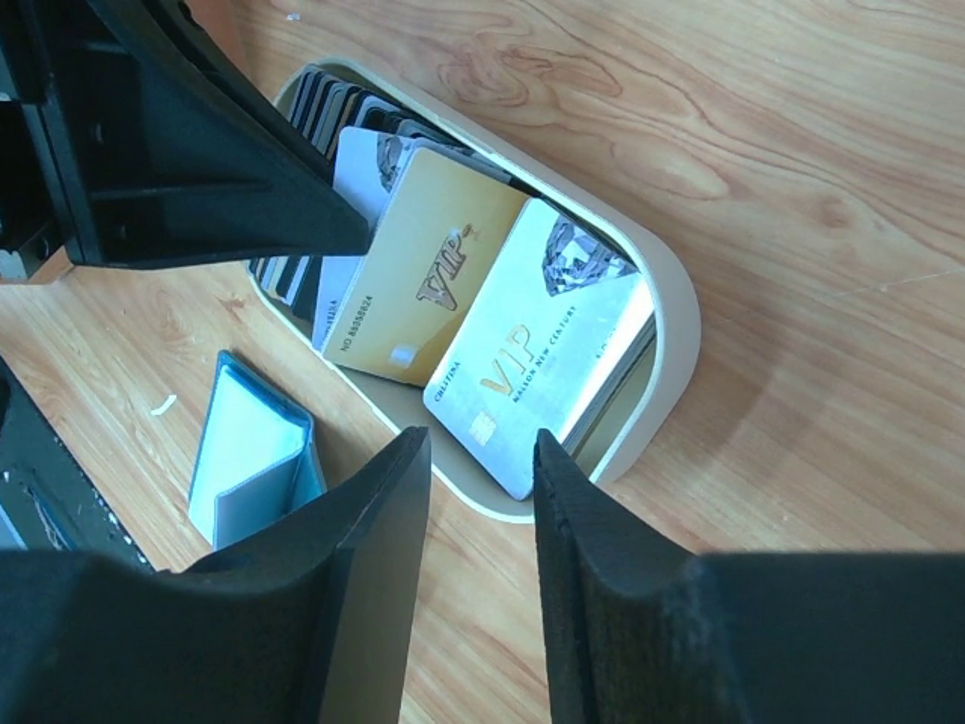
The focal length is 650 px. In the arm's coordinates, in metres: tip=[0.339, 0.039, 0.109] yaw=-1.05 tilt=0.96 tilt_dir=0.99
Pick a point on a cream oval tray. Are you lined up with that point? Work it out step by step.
Cream oval tray: at (652, 391)
Going straight down, the gripper lands at: (589, 414)
Gap right in the picture ≈ 0.025 m
Gap up in the picture ≈ 0.010 m
Picture right, in the arm's axes = (cos(yaw), sin(yaw)) = (cos(-1.05), sin(-1.05)) = (0.498, -0.867)
Picture up, in the arm's axes = (-sin(yaw), cos(yaw)) = (0.867, 0.498)
Move = gap right × picture right + gap up × picture up = 0.025 × (0.498, -0.867) + 0.010 × (0.867, 0.498) = (0.021, -0.017) m
New position = tip + move = (0.339, 0.039) + (0.021, -0.017) = (0.360, 0.022) m
Length of the move = √(0.021² + (-0.017)²) = 0.027 m
Lined up (within 0.02 m)? 0.027 ≥ 0.02, so no
